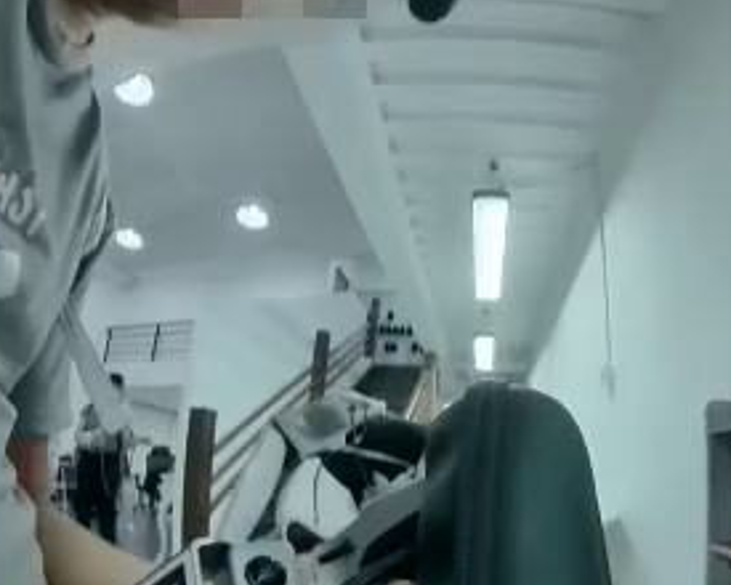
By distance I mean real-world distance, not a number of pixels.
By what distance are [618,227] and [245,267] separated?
411.1 centimetres

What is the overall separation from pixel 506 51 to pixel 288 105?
1.719 m

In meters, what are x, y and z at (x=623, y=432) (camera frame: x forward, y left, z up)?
(1.239, -0.959, -0.495)

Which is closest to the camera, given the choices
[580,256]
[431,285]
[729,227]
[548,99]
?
[729,227]

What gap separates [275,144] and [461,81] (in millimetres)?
1845

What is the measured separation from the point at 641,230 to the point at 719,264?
0.582 m

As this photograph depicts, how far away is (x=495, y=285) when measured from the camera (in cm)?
279.3

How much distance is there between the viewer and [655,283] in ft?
3.631

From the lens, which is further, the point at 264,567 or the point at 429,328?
the point at 429,328

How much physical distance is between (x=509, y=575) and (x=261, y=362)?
4.181 m

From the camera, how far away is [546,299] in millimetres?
3360

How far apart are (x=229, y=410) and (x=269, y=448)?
11.475ft

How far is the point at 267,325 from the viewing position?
4254 mm

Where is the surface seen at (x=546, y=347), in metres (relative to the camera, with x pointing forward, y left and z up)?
(3.275, -1.550, -0.424)

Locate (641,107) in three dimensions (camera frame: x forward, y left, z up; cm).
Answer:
(131.0, -95.5, 78.0)

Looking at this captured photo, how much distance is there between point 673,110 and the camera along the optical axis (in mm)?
1030

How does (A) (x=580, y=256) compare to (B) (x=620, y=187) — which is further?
(A) (x=580, y=256)

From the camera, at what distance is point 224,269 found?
4.949 metres

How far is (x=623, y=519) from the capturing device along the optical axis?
3.595 feet

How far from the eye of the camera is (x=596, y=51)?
4.988 ft

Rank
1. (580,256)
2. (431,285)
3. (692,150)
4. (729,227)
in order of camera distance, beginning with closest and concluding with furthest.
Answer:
(729,227)
(692,150)
(580,256)
(431,285)

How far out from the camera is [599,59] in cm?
154.6

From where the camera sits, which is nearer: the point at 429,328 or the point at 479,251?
the point at 479,251
